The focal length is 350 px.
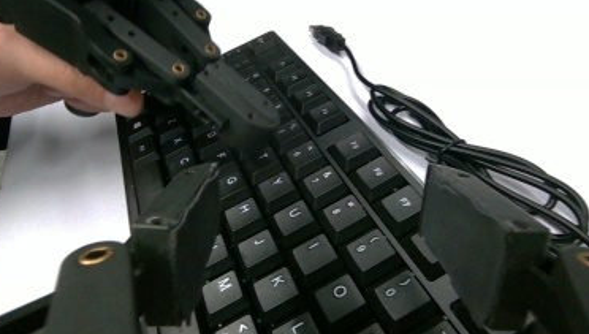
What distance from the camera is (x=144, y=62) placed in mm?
143

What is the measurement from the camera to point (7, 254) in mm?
192

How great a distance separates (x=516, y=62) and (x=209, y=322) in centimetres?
22.1

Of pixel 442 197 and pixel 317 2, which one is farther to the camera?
pixel 317 2

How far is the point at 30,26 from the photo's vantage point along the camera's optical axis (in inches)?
5.50

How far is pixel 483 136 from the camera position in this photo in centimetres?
17.9

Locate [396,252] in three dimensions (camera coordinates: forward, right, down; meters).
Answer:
(0.129, 0.038, 0.032)

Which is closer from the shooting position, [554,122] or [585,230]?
[585,230]

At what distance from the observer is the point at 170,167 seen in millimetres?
185

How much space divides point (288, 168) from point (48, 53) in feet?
0.402

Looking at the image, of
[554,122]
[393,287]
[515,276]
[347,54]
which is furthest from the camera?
[347,54]

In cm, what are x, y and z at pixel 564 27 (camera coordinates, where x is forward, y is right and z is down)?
(22.1, 17.2, -8.9)

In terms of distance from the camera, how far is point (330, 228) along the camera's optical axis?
0.464 feet

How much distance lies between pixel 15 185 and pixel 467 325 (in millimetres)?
274

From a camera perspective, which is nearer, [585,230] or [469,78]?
[585,230]

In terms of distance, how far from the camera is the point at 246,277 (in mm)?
139

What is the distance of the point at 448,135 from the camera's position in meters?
0.172

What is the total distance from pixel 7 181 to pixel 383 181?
0.831ft

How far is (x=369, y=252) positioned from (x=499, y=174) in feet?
0.255

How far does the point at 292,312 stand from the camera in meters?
0.124

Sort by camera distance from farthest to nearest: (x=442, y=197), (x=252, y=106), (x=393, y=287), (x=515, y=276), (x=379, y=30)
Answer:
(x=379, y=30)
(x=252, y=106)
(x=393, y=287)
(x=442, y=197)
(x=515, y=276)

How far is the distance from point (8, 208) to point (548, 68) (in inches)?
13.46

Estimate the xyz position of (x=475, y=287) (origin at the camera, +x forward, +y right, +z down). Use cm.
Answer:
(7.6, 3.9, 2.6)
